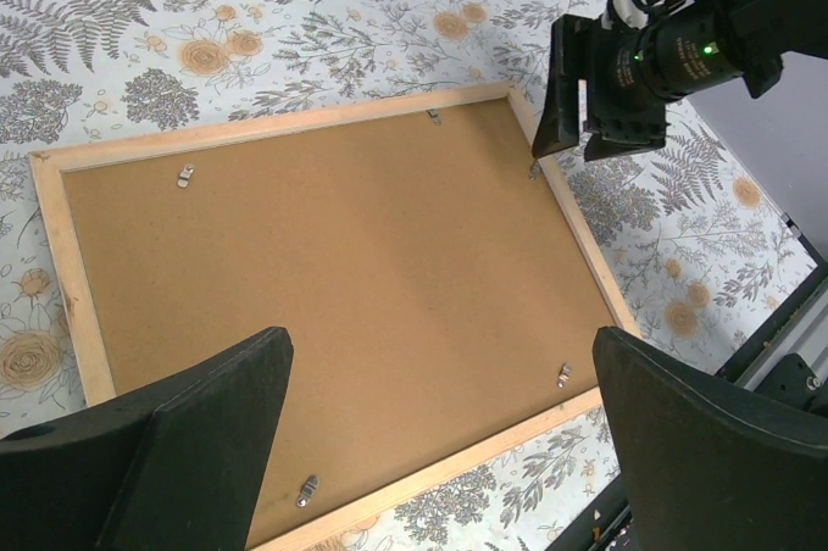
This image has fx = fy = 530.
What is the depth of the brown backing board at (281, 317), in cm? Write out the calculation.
Actual size ~ 42.1 cm
Endpoints: (109, 356), (589, 249)
Size in pixels = sqrt((589 - 109)**2 + (356 - 249)**2) = 492 px
Depth = focal length * actual size / size in pixels = 530 * 42.1 / 492 = 45.4 cm
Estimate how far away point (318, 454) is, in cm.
38.6
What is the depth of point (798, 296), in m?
0.62
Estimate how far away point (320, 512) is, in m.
0.37
